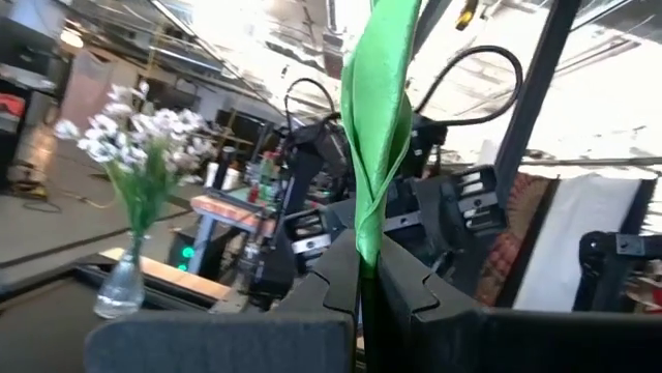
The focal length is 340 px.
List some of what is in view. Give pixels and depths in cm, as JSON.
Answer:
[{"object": "leaf", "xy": [374, 124], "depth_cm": 8.8}]

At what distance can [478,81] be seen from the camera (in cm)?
402.6

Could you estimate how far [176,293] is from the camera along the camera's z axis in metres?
0.699

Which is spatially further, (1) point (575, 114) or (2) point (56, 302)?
(1) point (575, 114)

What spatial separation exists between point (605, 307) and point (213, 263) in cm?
200.9

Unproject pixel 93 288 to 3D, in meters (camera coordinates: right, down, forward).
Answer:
(-0.461, 0.191, 0.638)

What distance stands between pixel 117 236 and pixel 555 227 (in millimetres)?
3795

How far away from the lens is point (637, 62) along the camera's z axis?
2.595m

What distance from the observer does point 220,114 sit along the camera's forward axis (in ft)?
17.187

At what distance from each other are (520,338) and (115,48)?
21.359ft

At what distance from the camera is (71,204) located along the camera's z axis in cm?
339.7

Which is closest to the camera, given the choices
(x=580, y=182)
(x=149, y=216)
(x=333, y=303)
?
(x=333, y=303)

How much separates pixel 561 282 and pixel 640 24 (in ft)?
5.817

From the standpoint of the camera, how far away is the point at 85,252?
8.477 feet

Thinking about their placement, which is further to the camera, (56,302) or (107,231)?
(107,231)

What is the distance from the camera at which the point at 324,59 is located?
4.882 metres

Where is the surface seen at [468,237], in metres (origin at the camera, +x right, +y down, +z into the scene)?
(0.111, 0.040, 0.274)

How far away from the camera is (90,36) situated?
16.330ft
